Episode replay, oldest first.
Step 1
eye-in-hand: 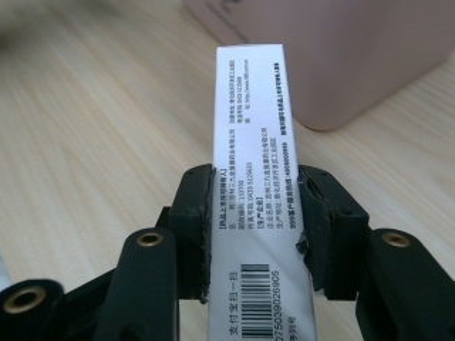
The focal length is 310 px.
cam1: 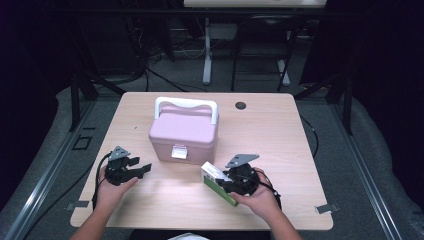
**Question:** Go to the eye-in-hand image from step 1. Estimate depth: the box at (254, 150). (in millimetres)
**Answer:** 105

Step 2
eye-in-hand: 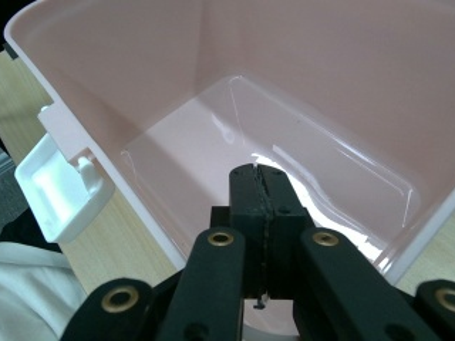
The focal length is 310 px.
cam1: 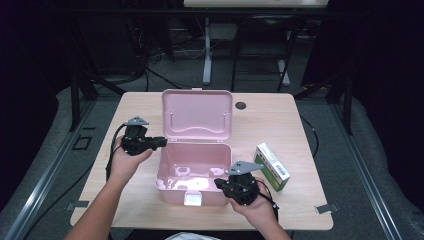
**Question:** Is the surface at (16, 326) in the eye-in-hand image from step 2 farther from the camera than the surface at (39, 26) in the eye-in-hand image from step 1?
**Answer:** Nope.

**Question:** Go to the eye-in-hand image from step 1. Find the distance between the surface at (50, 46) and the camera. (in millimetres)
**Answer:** 286

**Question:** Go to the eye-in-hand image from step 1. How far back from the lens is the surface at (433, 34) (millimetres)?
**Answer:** 186

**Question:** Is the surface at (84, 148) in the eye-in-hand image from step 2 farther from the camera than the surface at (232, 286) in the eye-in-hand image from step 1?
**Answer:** Yep.

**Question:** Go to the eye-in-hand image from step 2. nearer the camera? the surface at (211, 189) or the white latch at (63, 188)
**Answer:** white latch at (63, 188)

